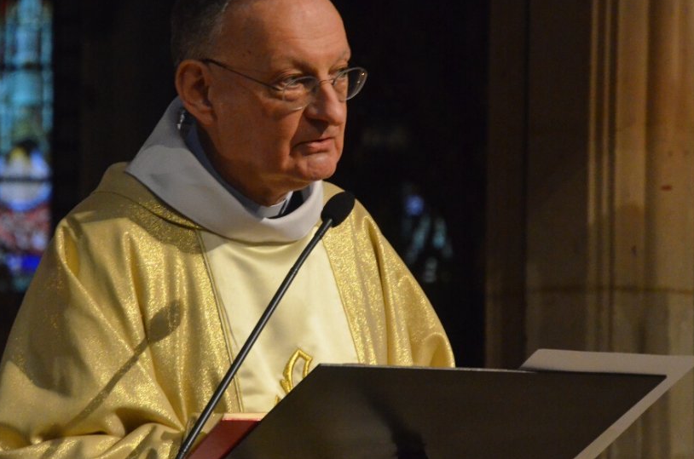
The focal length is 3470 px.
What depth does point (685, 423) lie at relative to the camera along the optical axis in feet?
36.0

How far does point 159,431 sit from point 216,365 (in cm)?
50

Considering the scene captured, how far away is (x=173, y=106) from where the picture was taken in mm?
6478

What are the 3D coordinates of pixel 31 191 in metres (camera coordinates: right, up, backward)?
(-2.00, 0.24, -21.93)

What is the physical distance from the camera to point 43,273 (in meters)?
6.01

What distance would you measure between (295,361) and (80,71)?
15.1 metres

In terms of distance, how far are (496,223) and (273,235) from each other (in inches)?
212

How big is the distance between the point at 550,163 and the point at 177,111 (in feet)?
16.1

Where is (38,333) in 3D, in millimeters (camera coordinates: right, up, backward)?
(-522, -176, -5868)

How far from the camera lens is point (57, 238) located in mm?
6047

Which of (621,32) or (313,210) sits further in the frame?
(621,32)

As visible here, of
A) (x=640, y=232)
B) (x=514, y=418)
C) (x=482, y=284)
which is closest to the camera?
(x=514, y=418)

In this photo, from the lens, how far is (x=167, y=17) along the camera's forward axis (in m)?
21.1

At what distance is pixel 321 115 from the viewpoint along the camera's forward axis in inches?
232

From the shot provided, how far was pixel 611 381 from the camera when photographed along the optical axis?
4.92 m

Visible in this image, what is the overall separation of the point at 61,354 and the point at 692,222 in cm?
551

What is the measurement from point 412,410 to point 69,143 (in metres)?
17.1

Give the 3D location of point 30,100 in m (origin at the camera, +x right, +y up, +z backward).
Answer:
(-2.00, 0.81, -21.91)

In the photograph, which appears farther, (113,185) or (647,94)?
(647,94)

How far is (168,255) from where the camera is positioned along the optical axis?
6.27 meters

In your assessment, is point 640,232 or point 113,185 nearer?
point 113,185

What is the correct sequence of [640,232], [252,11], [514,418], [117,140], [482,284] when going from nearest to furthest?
1. [514,418]
2. [252,11]
3. [640,232]
4. [482,284]
5. [117,140]

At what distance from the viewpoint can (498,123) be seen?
467 inches
